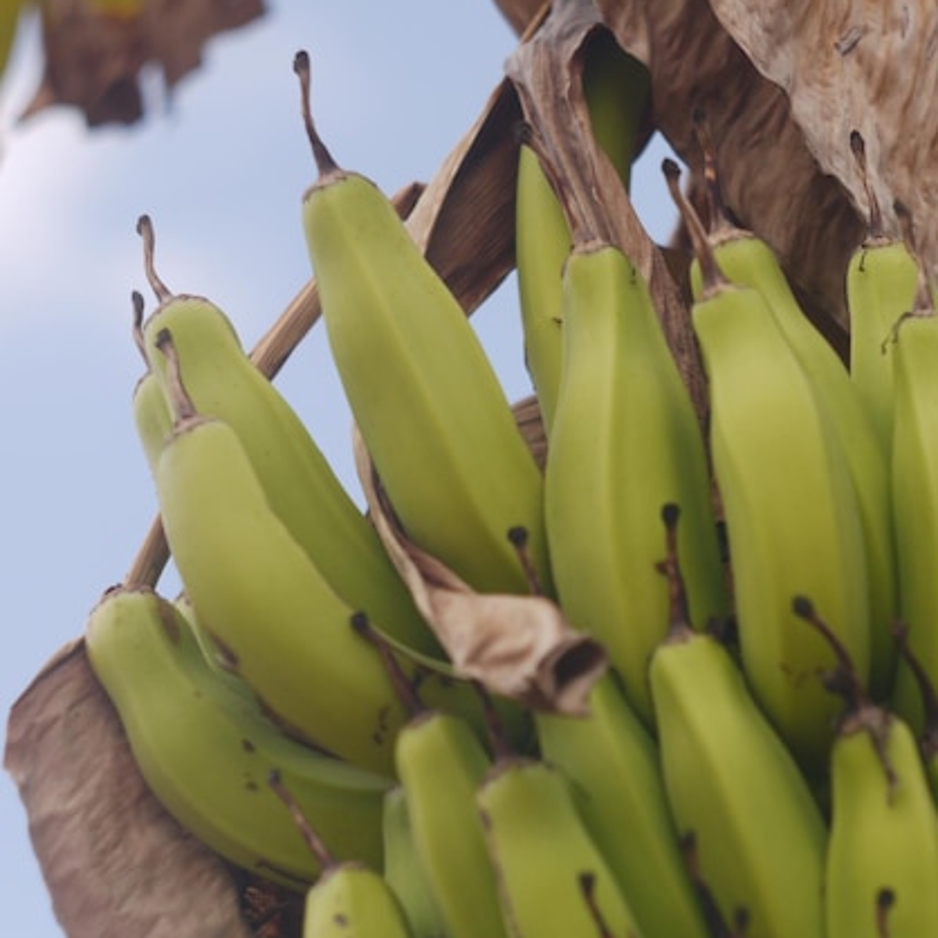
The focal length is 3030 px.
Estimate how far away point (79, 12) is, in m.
0.525
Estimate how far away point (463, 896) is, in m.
0.812
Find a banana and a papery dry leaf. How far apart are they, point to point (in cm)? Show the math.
Banana: pixel (777, 503), depth ≈ 81.3 cm
Papery dry leaf: pixel (490, 622), depth ≈ 74.7 cm
Gap across the image ≈ 7.8 cm
Depth gap = 81.3 - 74.7 = 6.6 cm
Total distance = √(gap across the image² + depth gap²) = √(7.8² + 6.6²) = 10.2 cm
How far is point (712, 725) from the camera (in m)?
0.799
